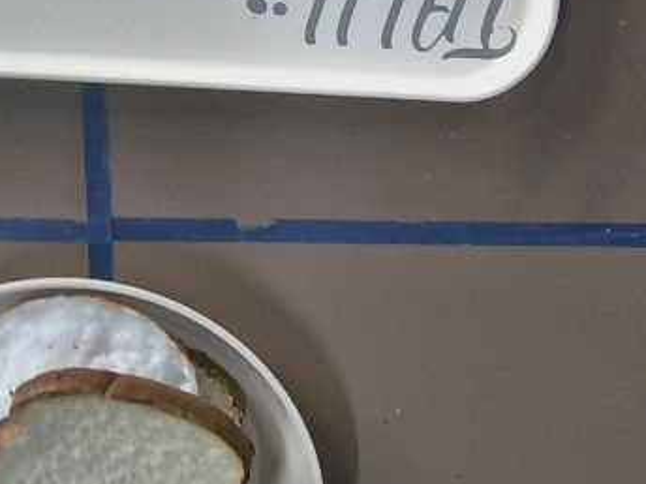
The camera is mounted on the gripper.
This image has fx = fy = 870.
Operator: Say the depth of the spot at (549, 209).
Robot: About 34.8 cm.
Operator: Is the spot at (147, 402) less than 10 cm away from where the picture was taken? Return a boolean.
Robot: False
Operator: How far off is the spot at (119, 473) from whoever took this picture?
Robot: About 33.1 cm.
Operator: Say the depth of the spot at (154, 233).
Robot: About 35.5 cm.
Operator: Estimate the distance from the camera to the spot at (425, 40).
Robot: About 33.4 cm.
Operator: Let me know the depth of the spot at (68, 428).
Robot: About 32.3 cm.
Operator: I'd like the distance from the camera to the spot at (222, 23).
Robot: About 33.4 cm.
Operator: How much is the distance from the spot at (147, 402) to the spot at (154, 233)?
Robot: About 7.2 cm.
